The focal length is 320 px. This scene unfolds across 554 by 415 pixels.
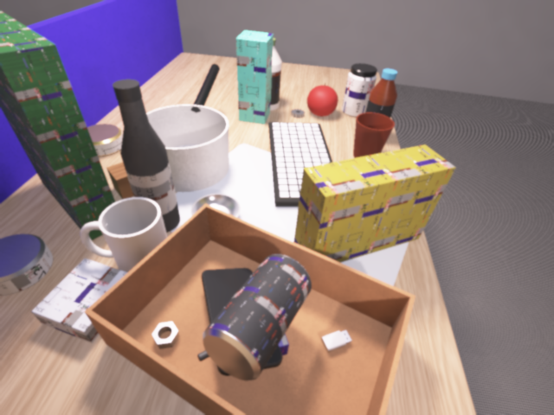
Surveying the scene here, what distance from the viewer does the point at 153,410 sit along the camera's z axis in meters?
0.333

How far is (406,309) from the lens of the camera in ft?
1.172

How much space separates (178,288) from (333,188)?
25.0cm

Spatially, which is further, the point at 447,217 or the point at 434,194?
the point at 447,217

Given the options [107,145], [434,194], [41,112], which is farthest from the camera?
[107,145]

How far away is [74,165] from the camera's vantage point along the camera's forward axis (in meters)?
0.420

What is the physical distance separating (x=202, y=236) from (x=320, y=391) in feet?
0.854

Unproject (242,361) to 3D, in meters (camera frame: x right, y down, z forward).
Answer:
(-0.031, 0.138, 0.284)

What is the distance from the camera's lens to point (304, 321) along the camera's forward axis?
1.353ft

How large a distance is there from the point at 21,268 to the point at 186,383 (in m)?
0.289

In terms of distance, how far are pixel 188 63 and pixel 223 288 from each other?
954 mm

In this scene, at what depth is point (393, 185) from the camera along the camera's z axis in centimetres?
41.1

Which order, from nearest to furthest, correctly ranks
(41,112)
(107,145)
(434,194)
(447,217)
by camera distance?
1. (41,112)
2. (434,194)
3. (107,145)
4. (447,217)

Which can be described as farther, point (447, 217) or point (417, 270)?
point (447, 217)

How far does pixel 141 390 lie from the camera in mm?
346

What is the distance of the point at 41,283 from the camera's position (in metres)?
0.437

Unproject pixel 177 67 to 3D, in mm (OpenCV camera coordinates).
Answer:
(-335, -476, 1078)

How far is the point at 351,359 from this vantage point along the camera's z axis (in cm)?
37.9

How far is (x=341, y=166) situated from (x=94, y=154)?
0.334 m

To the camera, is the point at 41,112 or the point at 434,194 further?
the point at 434,194

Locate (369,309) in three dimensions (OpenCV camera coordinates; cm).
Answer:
(12.0, 13.3, 41.3)

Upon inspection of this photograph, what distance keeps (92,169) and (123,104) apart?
11.5 cm

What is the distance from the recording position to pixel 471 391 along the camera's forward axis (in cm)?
122.5
